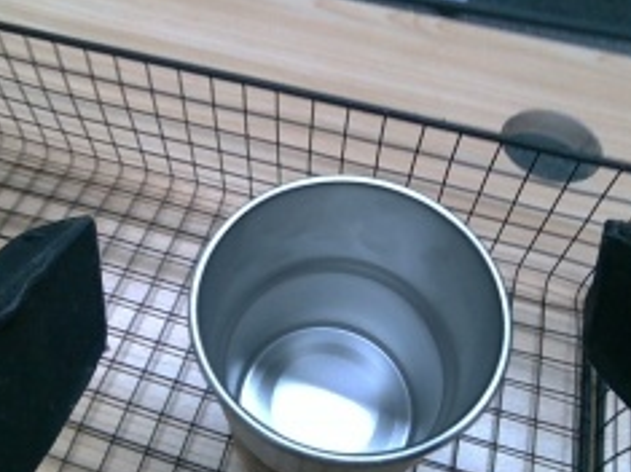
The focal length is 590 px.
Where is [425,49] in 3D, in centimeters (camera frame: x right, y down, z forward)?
(6.3, -10.7, 33.4)

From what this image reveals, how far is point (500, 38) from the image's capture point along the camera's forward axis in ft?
1.119

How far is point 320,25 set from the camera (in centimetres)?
34.3

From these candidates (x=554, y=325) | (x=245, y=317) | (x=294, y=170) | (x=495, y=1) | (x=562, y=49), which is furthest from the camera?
(x=495, y=1)

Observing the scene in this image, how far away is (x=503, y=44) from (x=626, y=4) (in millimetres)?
1372

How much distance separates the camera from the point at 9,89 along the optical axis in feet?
0.993

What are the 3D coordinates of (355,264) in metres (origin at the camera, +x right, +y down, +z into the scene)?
(0.013, 0.009, 0.193)

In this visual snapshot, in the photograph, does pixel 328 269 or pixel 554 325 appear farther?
pixel 554 325

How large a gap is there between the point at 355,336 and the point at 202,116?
5.77 inches

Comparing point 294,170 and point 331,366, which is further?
point 294,170

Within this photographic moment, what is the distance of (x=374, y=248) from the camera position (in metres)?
0.186

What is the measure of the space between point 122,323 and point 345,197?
0.370 ft

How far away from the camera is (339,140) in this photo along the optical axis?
0.292 meters

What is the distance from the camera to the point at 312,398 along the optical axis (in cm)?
20.8

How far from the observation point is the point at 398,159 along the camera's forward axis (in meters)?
0.286

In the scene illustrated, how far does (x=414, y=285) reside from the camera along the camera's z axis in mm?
186

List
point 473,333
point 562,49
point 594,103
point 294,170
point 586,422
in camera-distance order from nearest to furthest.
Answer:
point 473,333, point 586,422, point 294,170, point 594,103, point 562,49

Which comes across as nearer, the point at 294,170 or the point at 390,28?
the point at 294,170

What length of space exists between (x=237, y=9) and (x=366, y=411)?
0.254 m

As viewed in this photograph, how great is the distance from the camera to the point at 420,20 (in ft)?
1.143

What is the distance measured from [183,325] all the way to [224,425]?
0.043 metres

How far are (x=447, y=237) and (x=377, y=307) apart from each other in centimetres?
4.9

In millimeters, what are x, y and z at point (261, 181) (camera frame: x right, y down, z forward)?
(-25, -26, 271)
